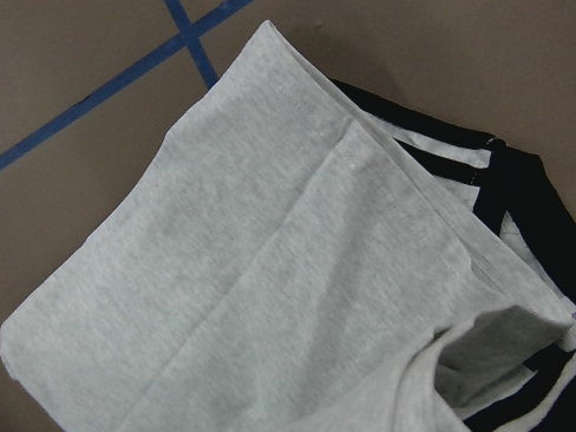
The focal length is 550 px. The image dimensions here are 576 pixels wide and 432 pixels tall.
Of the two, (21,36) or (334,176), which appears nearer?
(334,176)

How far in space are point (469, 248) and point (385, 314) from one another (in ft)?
0.206

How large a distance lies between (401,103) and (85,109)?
222mm

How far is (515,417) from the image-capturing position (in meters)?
0.262

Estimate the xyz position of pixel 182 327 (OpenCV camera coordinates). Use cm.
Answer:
(-6.9, 7.4, 36.3)

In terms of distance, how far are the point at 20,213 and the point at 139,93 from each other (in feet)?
0.442

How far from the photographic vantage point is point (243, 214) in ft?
1.133

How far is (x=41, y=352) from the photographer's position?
39.3cm

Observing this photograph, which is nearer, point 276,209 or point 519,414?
point 519,414

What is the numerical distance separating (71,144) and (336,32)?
8.10 inches

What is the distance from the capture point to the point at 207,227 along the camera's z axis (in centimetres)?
35.5

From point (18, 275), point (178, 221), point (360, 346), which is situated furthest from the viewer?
point (18, 275)

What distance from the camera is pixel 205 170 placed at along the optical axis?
351 millimetres

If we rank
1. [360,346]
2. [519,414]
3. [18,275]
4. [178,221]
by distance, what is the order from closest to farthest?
[519,414] → [360,346] → [178,221] → [18,275]

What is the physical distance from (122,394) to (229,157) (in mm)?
180

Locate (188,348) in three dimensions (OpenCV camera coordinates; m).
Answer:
(-0.065, 0.087, 0.361)

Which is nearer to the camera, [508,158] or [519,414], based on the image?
[519,414]

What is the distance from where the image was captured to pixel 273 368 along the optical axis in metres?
0.345

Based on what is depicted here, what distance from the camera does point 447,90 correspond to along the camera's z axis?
12.50 inches

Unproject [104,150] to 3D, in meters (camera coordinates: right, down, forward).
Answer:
(-0.129, -0.046, 0.392)

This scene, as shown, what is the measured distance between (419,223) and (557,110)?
0.327 feet

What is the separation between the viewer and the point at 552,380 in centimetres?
27.7

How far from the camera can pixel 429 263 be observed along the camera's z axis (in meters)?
0.314
